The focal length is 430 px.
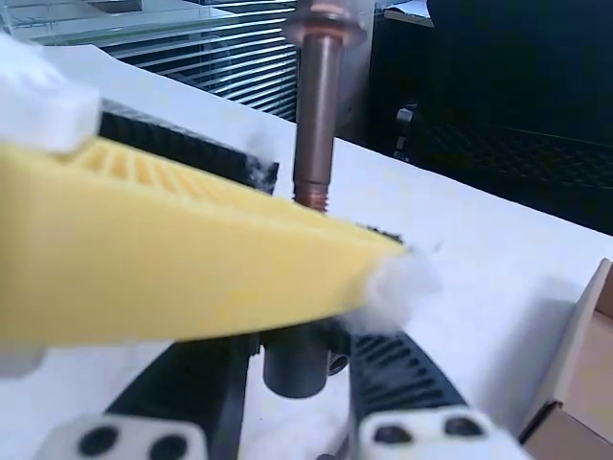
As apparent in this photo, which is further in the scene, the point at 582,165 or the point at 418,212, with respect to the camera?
the point at 582,165

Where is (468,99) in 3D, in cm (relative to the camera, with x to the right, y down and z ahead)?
(26.2, -22.4, 74.0)

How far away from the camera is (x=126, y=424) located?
0.073 metres

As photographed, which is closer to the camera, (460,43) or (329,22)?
(329,22)

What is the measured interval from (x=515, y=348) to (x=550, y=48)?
547mm

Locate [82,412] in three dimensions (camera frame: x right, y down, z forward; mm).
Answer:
(-107, 84, 200)

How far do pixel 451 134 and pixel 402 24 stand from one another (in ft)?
3.466

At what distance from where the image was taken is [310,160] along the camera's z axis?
0.333ft

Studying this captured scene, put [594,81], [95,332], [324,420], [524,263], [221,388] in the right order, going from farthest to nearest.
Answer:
[594,81] → [524,263] → [324,420] → [221,388] → [95,332]

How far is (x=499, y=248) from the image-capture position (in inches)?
14.50

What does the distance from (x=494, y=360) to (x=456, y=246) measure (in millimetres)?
117

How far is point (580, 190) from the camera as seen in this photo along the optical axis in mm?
710

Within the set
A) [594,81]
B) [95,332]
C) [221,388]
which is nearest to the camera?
[95,332]

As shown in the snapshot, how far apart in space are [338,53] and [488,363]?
0.227 m

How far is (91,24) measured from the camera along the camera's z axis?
2.827 ft

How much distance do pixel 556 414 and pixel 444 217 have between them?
22.9 centimetres

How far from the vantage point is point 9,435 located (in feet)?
0.616

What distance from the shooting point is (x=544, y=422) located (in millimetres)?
197

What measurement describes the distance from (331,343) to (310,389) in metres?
0.014

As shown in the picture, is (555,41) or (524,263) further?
(555,41)

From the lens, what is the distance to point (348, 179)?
1.424ft

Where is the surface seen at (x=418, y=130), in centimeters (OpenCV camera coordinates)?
(19.7, -19.0, 82.7)

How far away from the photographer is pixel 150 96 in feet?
1.796
